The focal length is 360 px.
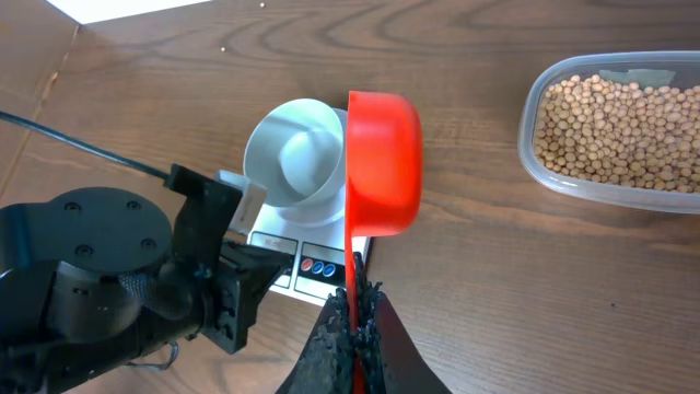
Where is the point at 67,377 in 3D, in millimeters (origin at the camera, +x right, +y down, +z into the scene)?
(-152, 99, 191)

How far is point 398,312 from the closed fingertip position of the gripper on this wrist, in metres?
0.279

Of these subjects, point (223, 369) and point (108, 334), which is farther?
point (223, 369)

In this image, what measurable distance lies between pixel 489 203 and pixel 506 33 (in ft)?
0.651

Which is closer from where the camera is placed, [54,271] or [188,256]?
[54,271]

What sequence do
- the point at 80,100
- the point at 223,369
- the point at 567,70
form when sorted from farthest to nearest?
the point at 80,100 → the point at 223,369 → the point at 567,70

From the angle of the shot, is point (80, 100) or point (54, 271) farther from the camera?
point (80, 100)

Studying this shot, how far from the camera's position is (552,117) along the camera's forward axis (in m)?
0.290

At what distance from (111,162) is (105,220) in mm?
549

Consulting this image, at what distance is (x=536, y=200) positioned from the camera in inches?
13.15

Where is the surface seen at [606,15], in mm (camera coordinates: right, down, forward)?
(264, -182, 357)

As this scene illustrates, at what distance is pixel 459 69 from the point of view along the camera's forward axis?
1.334ft

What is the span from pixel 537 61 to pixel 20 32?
1009mm

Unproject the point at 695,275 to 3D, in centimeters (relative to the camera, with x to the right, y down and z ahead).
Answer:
(27.1, 6.2, 27.4)

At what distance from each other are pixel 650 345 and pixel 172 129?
653mm

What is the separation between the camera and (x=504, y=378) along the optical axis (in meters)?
0.304

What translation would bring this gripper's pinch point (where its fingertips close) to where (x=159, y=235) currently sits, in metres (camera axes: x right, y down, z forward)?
(-0.099, -0.013, 0.092)

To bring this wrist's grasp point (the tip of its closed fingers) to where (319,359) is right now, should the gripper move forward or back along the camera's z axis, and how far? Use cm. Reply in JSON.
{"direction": "back", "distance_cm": 2.9}

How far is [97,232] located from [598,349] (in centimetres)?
36.0

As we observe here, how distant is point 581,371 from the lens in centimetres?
28.4

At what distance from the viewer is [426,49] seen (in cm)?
43.3

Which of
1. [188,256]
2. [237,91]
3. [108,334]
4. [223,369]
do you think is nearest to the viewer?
[108,334]

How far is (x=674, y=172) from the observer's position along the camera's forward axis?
0.262 metres

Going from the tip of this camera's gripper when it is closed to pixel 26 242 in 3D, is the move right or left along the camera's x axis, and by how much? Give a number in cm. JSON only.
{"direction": "left", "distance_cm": 13.7}

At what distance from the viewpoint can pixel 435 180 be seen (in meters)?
0.380

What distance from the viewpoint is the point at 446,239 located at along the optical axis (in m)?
0.358

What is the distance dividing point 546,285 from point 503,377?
8.8 centimetres
